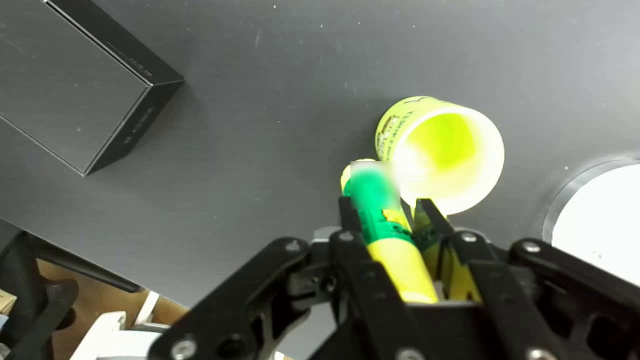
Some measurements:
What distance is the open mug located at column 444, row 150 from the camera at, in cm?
About 36.6 centimeters.

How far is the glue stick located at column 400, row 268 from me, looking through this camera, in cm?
About 12.6 centimeters.

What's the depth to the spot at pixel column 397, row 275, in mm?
About 123 millimeters.

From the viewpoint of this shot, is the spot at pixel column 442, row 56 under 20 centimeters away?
No.

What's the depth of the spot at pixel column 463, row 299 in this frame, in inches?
About 4.2 inches.

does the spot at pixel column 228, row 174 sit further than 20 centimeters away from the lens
Yes.

